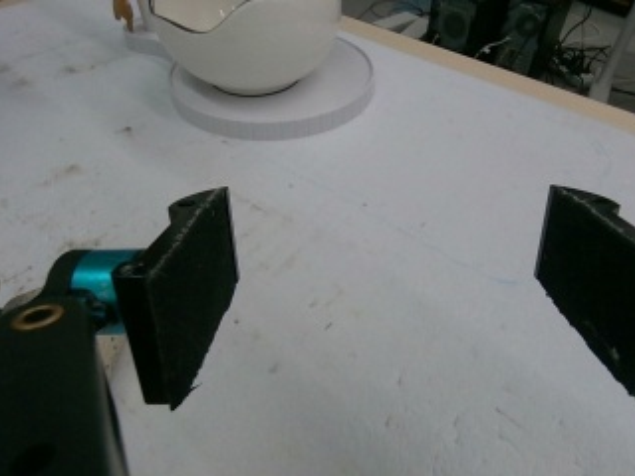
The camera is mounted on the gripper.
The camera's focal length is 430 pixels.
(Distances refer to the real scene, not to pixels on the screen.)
The distance of point <574, 165> from point <445, 258> is about 13.8 centimetres.
Measured from the camera, point <469, 451> is 16.8 centimetres away.
Between point <445, 258> and point <78, 106>, the one lying at greater depth is point <78, 106>.
